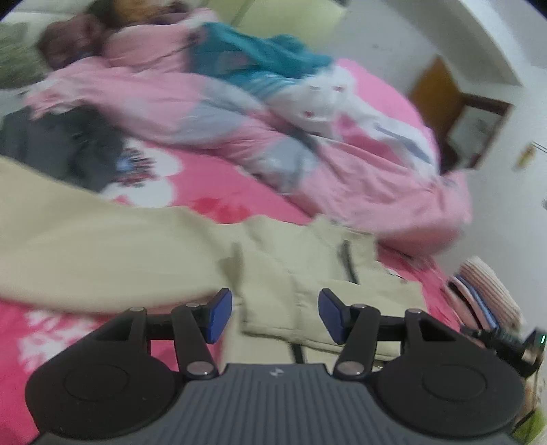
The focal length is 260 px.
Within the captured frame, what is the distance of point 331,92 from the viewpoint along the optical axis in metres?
0.643

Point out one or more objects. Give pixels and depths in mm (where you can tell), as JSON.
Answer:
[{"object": "brown door", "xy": [430, 85], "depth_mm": 1864}, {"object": "cream garment", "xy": [102, 253], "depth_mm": 214}, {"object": "dark garment", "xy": [57, 144]}, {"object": "pink flowered bed cover", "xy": [218, 191], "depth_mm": 465}]

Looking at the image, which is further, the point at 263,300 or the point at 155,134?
the point at 155,134

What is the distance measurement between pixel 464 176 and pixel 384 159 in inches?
20.10

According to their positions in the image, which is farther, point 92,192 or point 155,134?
point 155,134

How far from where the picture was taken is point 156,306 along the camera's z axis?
0.194 meters

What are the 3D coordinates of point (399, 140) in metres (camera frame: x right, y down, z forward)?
(0.380, -0.290, 0.678)

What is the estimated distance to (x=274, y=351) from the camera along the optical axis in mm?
244

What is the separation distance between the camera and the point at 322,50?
6.304 feet

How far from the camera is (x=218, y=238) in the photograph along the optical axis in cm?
32.4

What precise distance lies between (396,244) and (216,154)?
533 millimetres

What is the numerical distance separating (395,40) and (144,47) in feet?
8.231

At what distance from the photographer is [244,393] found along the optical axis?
0.167 feet

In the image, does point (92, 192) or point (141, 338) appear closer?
point (141, 338)

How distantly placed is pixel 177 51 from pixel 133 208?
581mm

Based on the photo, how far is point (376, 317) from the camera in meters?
0.090

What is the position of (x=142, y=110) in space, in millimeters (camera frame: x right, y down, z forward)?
(-257, -241, 404)

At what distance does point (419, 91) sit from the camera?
1.910m
